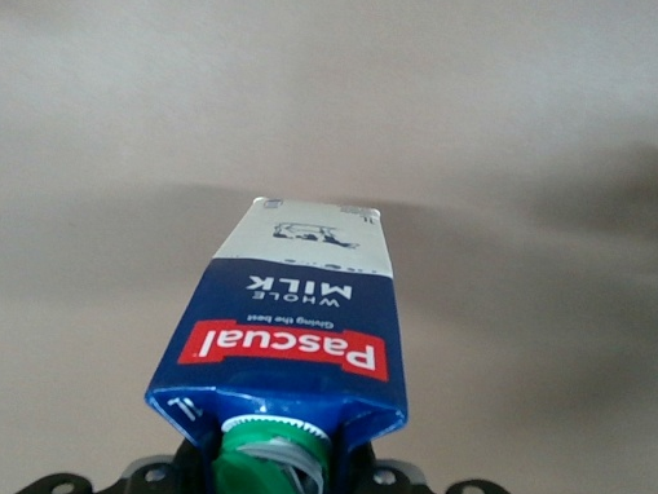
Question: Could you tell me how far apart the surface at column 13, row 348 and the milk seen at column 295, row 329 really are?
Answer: 459 mm

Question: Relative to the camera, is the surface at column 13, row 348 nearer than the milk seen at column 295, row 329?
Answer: nope

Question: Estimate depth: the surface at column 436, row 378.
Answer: 480 mm

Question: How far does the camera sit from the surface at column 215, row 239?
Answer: 448 mm

